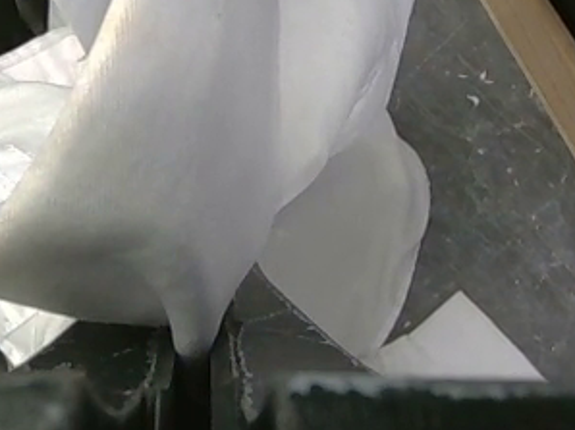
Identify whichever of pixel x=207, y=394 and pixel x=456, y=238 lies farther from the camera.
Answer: Pixel x=456, y=238.
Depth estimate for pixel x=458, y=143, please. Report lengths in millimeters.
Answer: 612 millimeters.
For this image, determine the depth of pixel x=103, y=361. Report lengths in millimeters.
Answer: 79 millimeters.
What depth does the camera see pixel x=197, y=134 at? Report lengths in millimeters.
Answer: 81 millimeters.
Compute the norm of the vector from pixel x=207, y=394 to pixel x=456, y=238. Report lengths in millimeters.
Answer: 521 millimeters.
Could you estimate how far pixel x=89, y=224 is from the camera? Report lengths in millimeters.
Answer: 77 millimeters.
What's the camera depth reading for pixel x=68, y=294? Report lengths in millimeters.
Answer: 88 millimeters.
